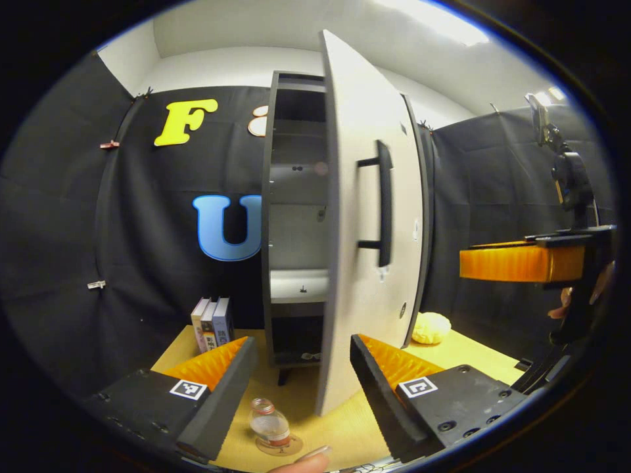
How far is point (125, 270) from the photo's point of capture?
64.1 cm

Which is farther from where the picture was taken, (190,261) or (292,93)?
(190,261)

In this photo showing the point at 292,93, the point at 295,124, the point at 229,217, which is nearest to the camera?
the point at 292,93

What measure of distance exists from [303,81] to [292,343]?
821 mm

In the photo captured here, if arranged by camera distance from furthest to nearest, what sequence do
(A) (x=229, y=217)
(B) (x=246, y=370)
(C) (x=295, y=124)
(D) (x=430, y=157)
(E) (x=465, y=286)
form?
(D) (x=430, y=157)
(E) (x=465, y=286)
(A) (x=229, y=217)
(C) (x=295, y=124)
(B) (x=246, y=370)

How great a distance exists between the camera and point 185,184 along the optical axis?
0.74m

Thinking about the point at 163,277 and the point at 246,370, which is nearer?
the point at 246,370

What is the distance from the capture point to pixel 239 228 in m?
0.81

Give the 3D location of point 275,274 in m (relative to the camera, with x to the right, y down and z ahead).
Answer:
(-0.118, 0.131, 0.613)

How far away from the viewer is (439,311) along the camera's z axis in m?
1.14

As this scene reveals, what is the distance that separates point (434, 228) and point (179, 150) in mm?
1561

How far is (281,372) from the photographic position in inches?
19.97

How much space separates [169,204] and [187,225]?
133 mm

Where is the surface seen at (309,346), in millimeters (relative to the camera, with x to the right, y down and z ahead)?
(-12, 345, 508)

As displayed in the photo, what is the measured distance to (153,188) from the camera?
691 mm

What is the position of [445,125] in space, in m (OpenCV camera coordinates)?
(1.061, -1.004, 1.220)

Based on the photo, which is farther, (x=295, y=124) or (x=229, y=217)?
(x=229, y=217)

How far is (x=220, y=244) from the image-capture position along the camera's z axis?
31.08 inches

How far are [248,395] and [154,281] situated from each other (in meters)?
0.67

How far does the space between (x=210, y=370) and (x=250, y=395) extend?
51.3 centimetres

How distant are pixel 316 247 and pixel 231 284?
406 millimetres

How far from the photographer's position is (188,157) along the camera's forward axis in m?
0.74

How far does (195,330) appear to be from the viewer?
442 mm
